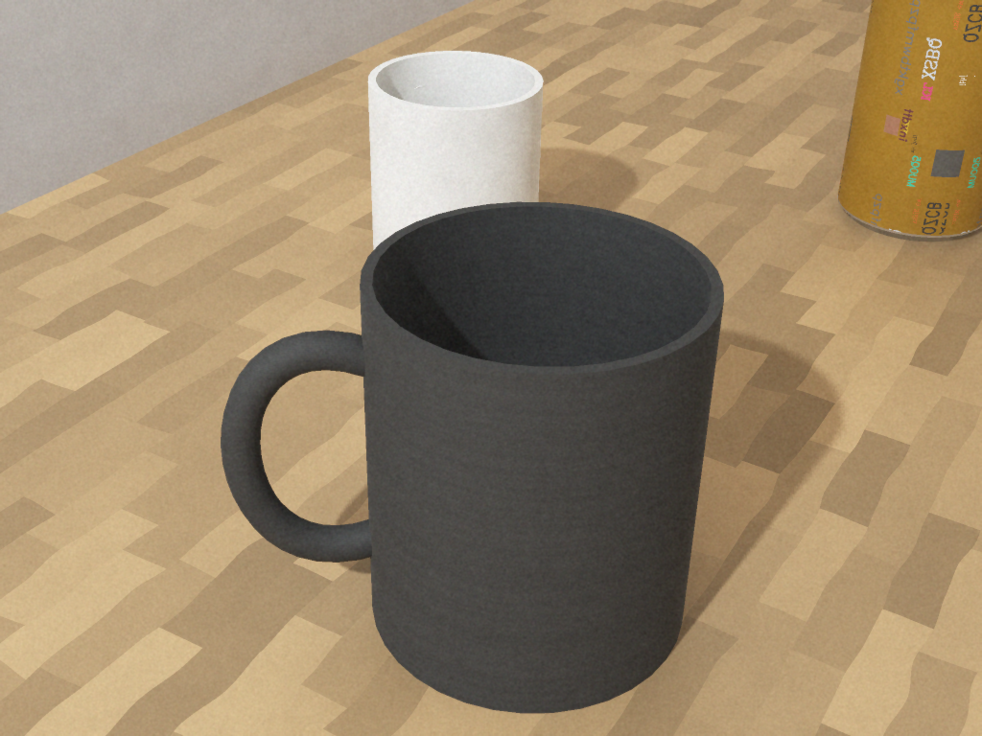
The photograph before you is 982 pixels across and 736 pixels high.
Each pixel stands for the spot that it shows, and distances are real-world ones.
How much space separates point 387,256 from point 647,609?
0.11 m

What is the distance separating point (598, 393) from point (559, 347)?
0.09m

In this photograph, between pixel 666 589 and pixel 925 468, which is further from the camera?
pixel 925 468

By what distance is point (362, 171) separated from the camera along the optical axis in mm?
623

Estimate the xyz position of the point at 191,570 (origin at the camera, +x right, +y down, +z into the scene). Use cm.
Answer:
(-8.7, 5.9, 37.6)

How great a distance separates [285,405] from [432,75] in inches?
5.98

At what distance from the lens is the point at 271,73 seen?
2.976 feet

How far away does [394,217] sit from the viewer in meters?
0.49

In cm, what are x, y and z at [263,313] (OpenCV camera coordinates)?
(-8.9, -2.1, 50.4)

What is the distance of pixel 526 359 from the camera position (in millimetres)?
375

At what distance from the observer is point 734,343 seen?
0.49m

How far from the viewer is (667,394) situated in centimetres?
29.2

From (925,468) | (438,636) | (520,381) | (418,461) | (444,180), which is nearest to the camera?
(520,381)

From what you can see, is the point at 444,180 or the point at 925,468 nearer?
the point at 925,468

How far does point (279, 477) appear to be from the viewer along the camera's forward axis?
415mm

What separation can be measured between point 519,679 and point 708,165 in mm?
372

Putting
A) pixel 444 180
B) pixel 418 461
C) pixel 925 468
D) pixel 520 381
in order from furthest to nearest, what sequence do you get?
pixel 444 180 → pixel 925 468 → pixel 418 461 → pixel 520 381

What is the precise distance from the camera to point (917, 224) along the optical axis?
561 millimetres

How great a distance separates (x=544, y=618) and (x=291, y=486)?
125mm

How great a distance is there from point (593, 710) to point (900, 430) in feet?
0.56

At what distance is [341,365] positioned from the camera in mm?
315

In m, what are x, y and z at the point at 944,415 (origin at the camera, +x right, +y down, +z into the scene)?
(0.158, 0.017, 0.453)

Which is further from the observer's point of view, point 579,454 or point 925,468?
point 925,468
